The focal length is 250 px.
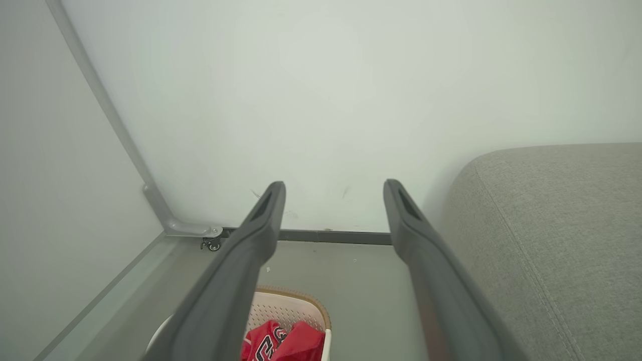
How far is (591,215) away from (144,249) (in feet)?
3.103

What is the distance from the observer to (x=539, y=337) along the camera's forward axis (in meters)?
0.211

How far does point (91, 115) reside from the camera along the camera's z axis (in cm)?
58.8

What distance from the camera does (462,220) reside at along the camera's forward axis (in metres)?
0.394

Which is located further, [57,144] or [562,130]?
[57,144]

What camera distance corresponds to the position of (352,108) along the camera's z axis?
0.512m

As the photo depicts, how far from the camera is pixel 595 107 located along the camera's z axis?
0.410 m

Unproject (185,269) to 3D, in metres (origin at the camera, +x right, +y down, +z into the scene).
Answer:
(-0.413, 0.275, 0.745)

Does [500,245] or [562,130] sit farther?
[562,130]

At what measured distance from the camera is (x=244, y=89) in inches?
21.25

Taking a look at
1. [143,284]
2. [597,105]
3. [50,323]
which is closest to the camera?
[597,105]

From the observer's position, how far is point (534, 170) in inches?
13.58

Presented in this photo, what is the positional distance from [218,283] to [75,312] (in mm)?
776

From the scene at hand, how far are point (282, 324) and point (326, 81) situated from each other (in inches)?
19.74

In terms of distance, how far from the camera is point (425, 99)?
471mm

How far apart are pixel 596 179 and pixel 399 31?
1.145 ft

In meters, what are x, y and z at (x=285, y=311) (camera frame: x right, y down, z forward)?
(-0.072, 0.261, 0.487)

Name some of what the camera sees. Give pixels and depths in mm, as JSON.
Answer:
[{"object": "basket", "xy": [285, 306], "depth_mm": 481}]
